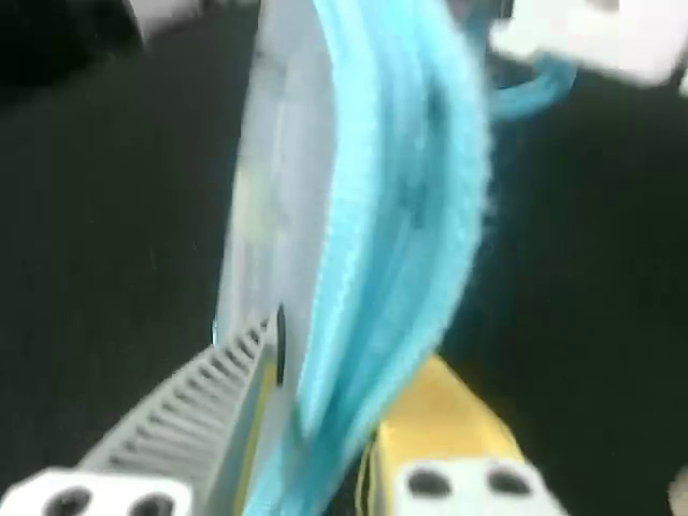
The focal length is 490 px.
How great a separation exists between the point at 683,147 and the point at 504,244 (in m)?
0.156

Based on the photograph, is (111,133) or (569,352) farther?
(111,133)

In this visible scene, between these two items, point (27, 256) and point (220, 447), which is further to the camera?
point (27, 256)

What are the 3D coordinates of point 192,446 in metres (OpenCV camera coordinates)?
(-0.024, 0.034, 0.085)

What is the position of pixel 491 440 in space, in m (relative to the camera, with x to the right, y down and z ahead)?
(0.027, 0.032, 0.082)

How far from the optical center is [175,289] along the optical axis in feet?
1.061

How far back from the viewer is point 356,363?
93 millimetres

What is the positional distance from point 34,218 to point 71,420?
180 millimetres

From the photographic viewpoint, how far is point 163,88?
0.465 meters

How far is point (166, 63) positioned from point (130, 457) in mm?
484

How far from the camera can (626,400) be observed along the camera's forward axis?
248 mm

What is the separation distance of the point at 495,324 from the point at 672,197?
15.6cm

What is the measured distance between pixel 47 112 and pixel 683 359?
0.535m

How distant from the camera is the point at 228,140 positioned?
409 millimetres

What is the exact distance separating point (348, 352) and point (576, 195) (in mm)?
294

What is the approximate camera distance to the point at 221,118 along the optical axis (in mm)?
427

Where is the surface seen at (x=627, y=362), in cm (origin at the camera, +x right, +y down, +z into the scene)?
(15.6, 5.9, 25.9)

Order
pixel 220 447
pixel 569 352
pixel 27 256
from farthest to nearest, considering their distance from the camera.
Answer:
pixel 27 256 > pixel 569 352 > pixel 220 447

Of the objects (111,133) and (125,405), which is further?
(111,133)

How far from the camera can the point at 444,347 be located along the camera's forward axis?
0.276 m

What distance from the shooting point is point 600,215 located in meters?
0.319

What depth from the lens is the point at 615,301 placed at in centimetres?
28.1

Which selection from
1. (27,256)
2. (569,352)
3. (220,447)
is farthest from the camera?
(27,256)
